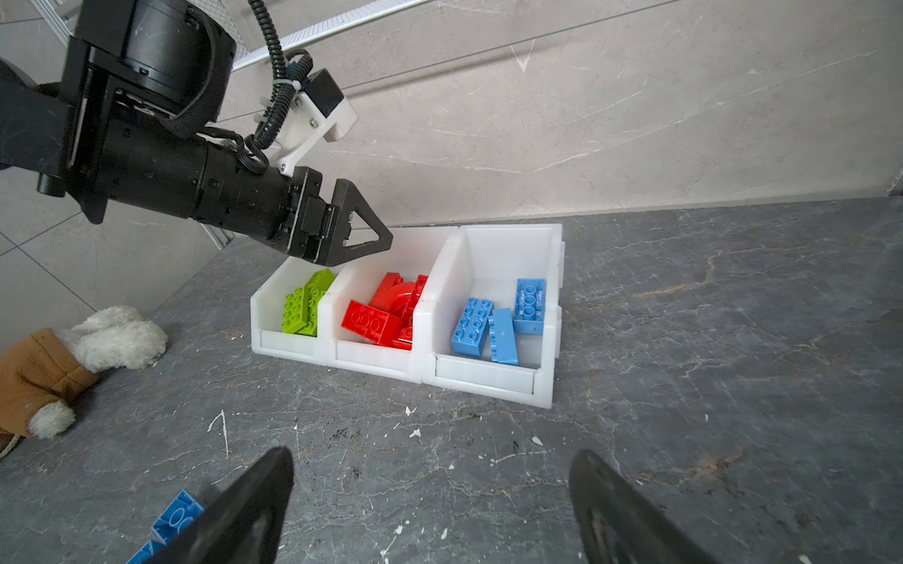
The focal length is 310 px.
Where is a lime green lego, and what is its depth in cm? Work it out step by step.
Pixel: (296, 312)
Edge pixels: (293, 333), (299, 287)
Apparent size = √((299 - 293)² + (333 - 287)²) = 46 px
Physical size ≈ 6.3 cm
Depth = focal length × physical size / apparent size = 310 × 6.3 / 46 = 42.5 cm
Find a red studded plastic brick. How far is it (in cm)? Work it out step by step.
Pixel: (374, 324)
Edge pixels: (346, 313), (394, 333)
Apparent size = √((394 - 346)² + (333 - 313)²) = 52 px
Physical size ≈ 6.2 cm
Depth = focal length × physical size / apparent size = 310 × 6.2 / 52 = 37.0 cm
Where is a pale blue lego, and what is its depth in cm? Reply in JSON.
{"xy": [531, 286], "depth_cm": 36.6}
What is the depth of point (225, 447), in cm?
34.8
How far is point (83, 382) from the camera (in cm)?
46.3
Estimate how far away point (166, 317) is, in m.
0.582
